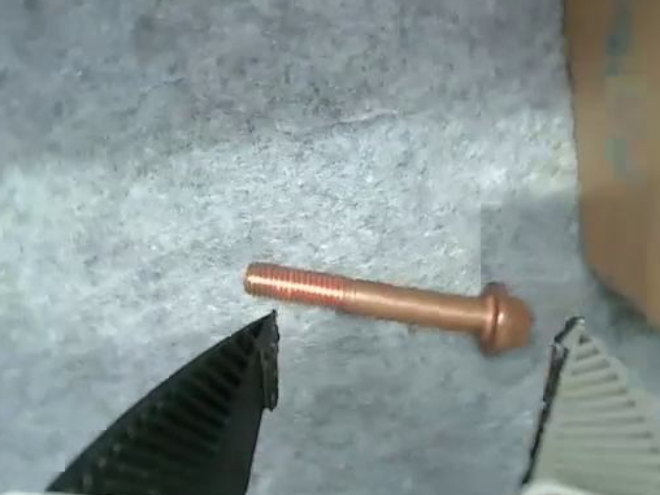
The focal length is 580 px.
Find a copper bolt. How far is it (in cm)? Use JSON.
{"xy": [391, 304], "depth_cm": 16.0}
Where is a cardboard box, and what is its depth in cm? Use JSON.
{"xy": [646, 126], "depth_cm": 10.9}
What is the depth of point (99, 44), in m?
0.142
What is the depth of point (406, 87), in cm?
14.4
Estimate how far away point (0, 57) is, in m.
0.144
